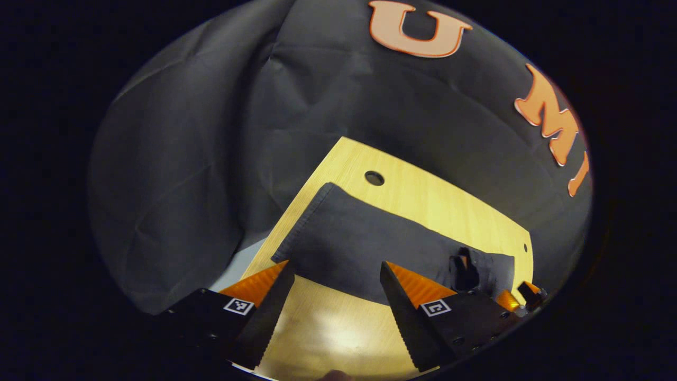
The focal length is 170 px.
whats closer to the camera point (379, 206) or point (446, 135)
point (379, 206)
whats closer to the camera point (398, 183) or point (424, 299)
point (424, 299)
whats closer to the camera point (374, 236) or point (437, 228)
point (374, 236)
